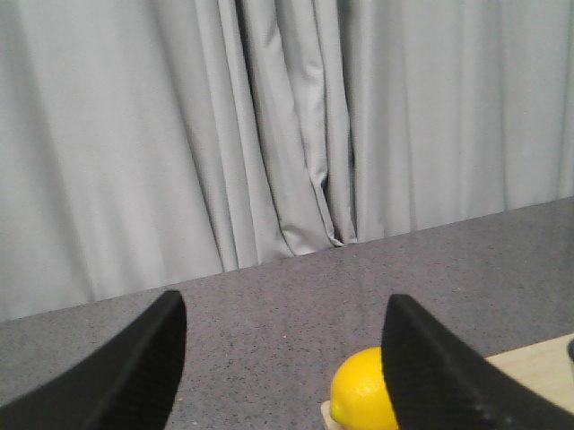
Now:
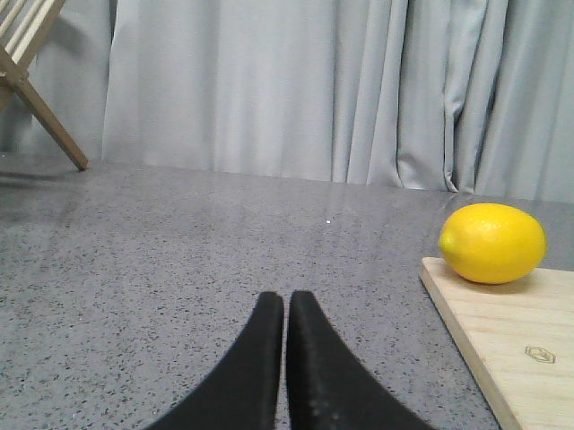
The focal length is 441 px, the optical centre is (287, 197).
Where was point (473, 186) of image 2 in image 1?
[355, 236]
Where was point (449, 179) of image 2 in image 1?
[333, 237]
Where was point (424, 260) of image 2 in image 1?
[323, 407]
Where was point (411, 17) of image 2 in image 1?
[257, 103]
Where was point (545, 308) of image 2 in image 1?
out of view
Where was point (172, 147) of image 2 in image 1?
[39, 288]
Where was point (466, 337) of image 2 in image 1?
out of view
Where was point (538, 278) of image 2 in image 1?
hidden
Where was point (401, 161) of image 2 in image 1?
[285, 231]
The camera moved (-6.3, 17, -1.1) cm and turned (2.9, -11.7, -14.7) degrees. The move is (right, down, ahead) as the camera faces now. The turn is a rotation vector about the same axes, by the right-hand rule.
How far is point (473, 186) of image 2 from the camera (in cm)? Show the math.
Match in image 1: (355, 236)
Lens distortion: small
Without the rotation = (355, 236) rotated by (-2.9, 11.7, 14.7) degrees = (435, 290)
Shift in y = 290 − 186 = 104 px
Pixels from centre = 290 − 197 = 93 px
Depth = (focal length × move down − pixels from centre × move ahead) / shift = (441 × 17 − 93 × (-1.1)) / 104 = (7497 − (-102.3)) / 104 = 7599.3 / 104 = 73.1 cm
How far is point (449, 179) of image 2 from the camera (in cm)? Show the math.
Match in image 1: (333, 237)
Lens distortion: small
Without the rotation = (333, 237) rotated by (-2.9, 11.7, 14.7) degrees = (412, 284)
Shift in y = 284 − 179 = 105 px
Pixels from centre = 284 − 197 = 87 px
Depth = (focal length × move down − pixels from centre × move ahead) / shift = (441 × 17 − 87 × (-1.1)) / 105 = (7497 − (-95.7)) / 105 = 7592.7 / 105 = 72.3 cm
